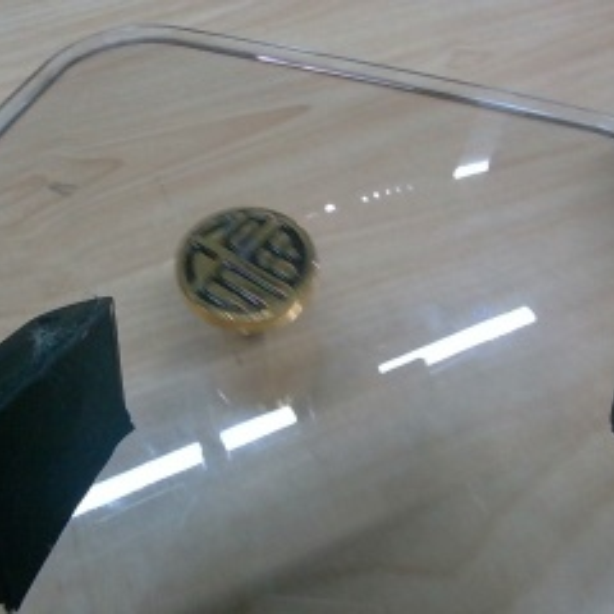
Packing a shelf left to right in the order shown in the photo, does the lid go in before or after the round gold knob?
after
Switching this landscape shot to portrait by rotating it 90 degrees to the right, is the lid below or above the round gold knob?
below
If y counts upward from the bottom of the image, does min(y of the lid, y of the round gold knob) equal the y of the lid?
yes
